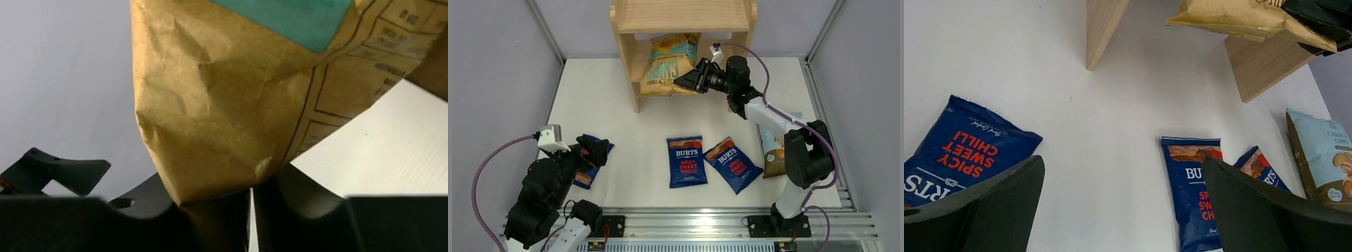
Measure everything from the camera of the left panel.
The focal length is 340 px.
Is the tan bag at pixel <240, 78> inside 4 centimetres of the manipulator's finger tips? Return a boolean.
false

